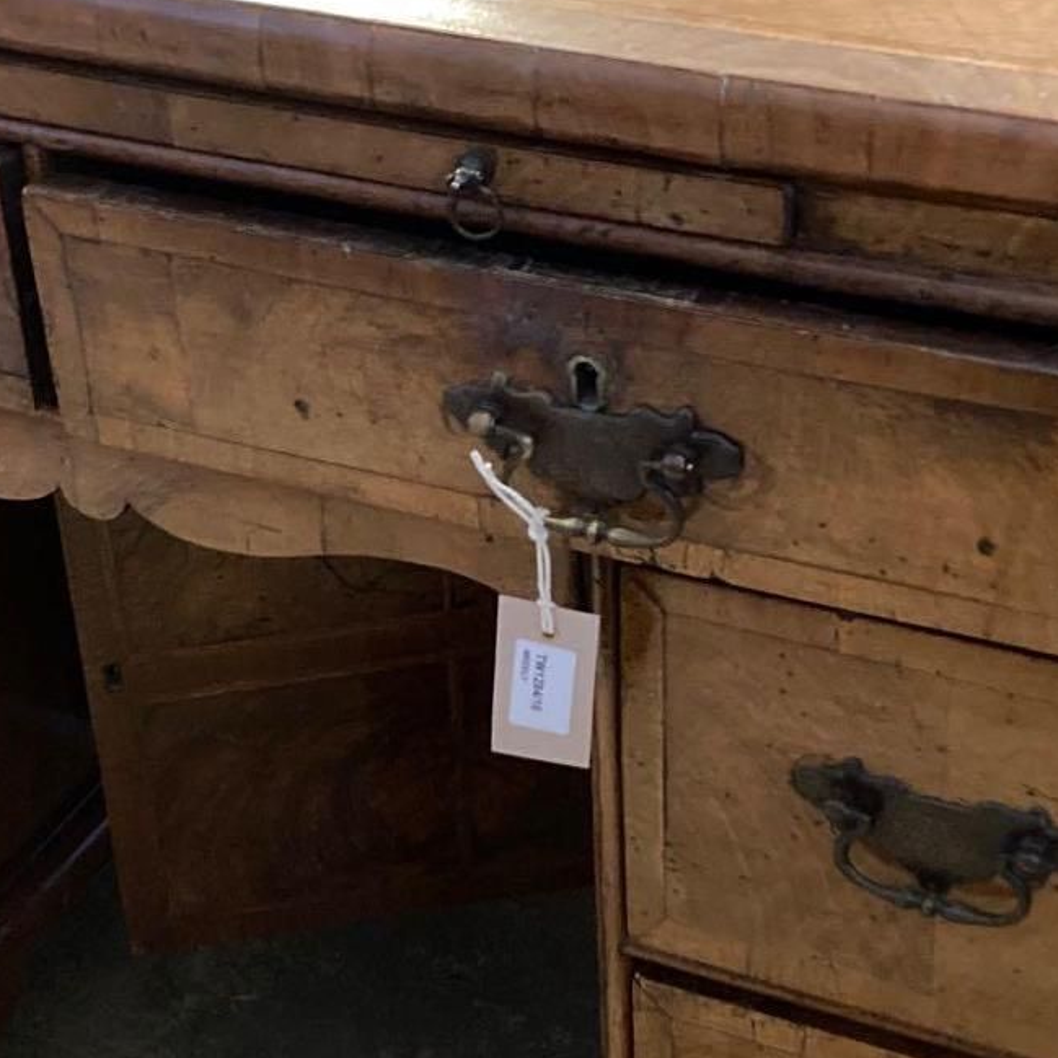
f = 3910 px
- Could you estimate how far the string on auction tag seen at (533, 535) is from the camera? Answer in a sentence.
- The camera is separated from the string on auction tag seen at (533, 535) by 1.25 m.
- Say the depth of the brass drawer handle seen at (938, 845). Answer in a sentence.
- The brass drawer handle seen at (938, 845) sits 1.25 m from the camera.
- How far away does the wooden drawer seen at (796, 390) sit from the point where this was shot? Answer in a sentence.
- The distance between the lens and the wooden drawer seen at (796, 390) is 1.17 m.
